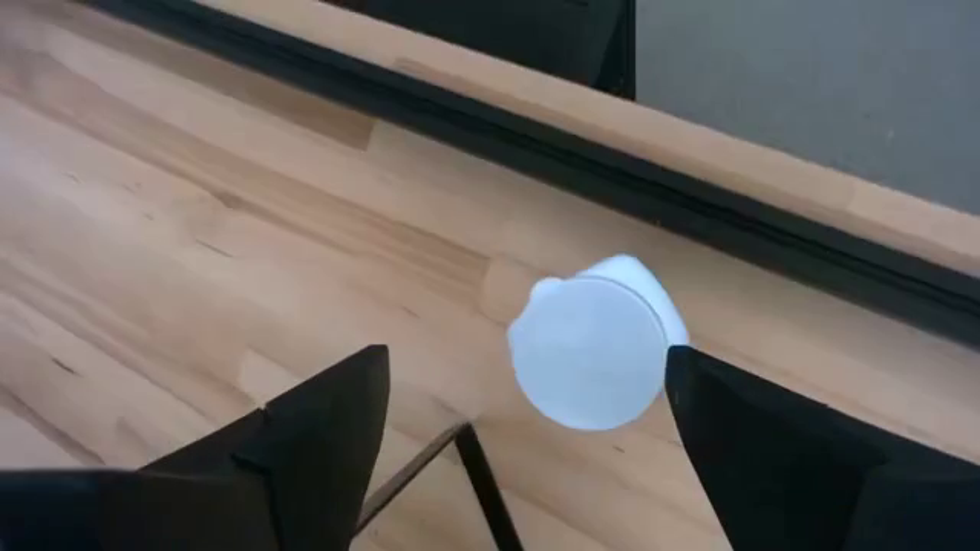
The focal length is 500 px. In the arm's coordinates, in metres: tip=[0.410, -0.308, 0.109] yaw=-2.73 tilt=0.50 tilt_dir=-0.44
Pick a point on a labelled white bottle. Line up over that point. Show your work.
Labelled white bottle: pixel (597, 328)
Spot straight below the gripper: (551, 351)
Error right in the picture ≈ 0.011 m
Error up in the picture ≈ 0.006 m
Picture right, in the arm's axes = (cos(yaw), sin(yaw)) = (cos(-2.73), sin(-2.73)) = (-0.916, -0.400)
Picture up, in the arm's axes = (-sin(yaw), cos(yaw)) = (0.400, -0.916)
Move = error right × picture right + error up × picture up = 0.011 × (-0.916, -0.400) + 0.006 × (0.400, -0.916) = (-0.008, -0.010) m
New position = tip + move = (0.410, -0.308) + (-0.008, -0.010) = (0.402, -0.318) m
Distance to move = √((-0.008)² + (-0.010)²) = 0.013 m
Already lined up (within 0.02 m)? 0.013 < 0.02, so yes
